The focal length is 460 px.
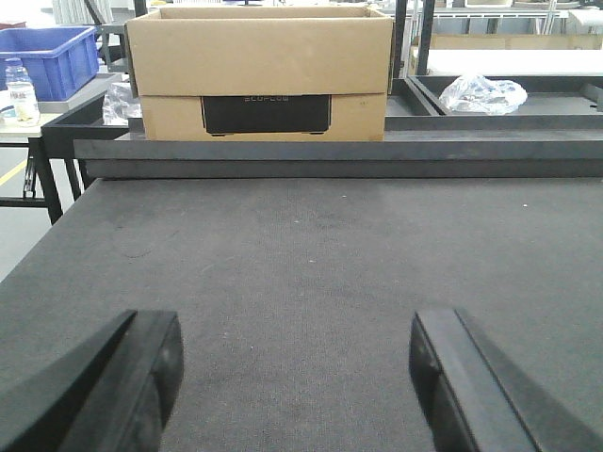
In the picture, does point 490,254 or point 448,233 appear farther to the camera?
point 448,233

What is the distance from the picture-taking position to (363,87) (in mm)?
873

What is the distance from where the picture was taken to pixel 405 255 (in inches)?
27.01

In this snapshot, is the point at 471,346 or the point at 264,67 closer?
the point at 471,346

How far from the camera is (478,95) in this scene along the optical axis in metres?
1.61

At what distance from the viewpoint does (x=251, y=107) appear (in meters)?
0.89

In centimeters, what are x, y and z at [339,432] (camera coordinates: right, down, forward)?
(4.2, 20.5, 43.0)

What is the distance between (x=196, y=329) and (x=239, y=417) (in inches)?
5.35

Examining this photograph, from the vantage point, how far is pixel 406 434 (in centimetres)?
42.8

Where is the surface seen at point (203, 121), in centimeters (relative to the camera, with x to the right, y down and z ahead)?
(-17.2, -16.6, 89.6)

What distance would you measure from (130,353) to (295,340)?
1.510 feet

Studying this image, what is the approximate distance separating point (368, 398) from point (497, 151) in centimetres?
60.9

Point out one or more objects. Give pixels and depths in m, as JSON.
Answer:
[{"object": "blue crate", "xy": [52, 56], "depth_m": 1.434}, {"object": "cardboard box", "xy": [259, 66], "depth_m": 0.846}]

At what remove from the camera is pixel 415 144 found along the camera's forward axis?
0.89m

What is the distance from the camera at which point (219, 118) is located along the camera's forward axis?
893mm

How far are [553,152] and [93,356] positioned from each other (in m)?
0.97

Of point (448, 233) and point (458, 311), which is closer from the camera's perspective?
point (458, 311)

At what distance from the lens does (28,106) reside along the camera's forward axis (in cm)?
134.6
